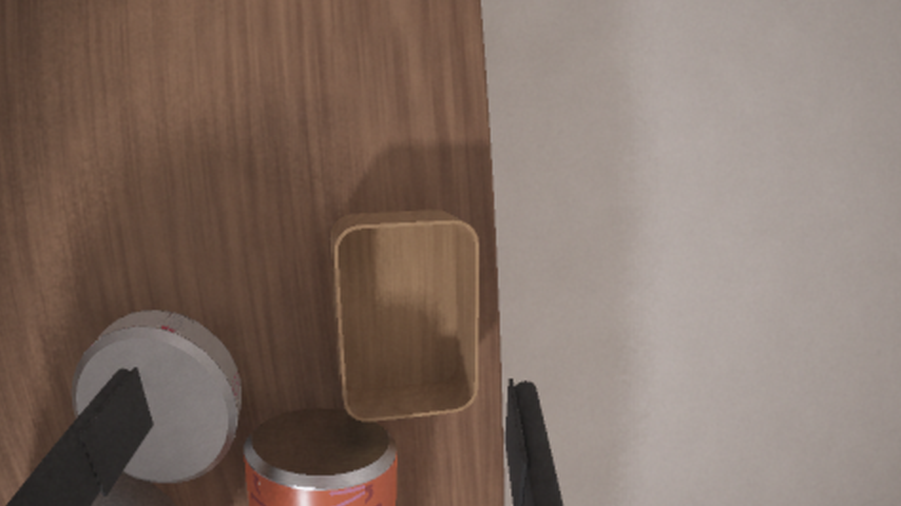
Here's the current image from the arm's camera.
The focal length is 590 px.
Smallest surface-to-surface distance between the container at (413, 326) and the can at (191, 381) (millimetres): 52
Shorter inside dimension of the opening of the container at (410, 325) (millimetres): 62
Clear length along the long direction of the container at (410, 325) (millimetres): 92
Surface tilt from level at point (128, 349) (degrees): 2
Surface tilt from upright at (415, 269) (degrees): 90
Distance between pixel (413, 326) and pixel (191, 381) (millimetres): 117
